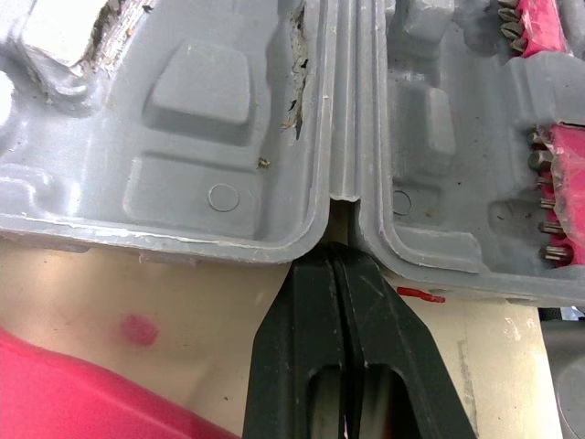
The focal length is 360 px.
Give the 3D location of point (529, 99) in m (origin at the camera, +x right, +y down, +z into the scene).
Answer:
(0.081, -0.042, 0.123)

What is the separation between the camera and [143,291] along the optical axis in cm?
9.6

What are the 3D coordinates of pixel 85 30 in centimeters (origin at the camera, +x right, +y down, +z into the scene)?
(-5.2, -4.8, 8.9)

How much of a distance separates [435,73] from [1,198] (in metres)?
0.128

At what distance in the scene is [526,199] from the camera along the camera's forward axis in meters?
0.116

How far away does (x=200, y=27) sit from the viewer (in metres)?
0.110

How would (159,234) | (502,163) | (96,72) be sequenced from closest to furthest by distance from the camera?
(159,234), (96,72), (502,163)

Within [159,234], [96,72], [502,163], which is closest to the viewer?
[159,234]

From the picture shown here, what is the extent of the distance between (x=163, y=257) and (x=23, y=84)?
6.0 cm

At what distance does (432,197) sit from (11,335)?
4.58 inches

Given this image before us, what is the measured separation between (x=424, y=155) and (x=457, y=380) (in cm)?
6.6

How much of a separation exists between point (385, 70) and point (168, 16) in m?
0.067

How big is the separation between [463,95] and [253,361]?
0.113 metres

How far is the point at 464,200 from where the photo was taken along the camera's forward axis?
112 mm

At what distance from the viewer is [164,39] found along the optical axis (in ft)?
0.349

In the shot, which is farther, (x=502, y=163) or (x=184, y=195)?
(x=502, y=163)

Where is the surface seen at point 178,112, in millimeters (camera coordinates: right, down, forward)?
(-32, -30, 97)

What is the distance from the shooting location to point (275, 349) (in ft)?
0.204

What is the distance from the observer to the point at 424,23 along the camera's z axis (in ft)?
0.404

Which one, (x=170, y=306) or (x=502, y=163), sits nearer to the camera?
(x=170, y=306)

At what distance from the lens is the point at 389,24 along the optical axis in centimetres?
12.1

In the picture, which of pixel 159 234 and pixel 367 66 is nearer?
pixel 159 234

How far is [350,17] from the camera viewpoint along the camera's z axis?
105 mm
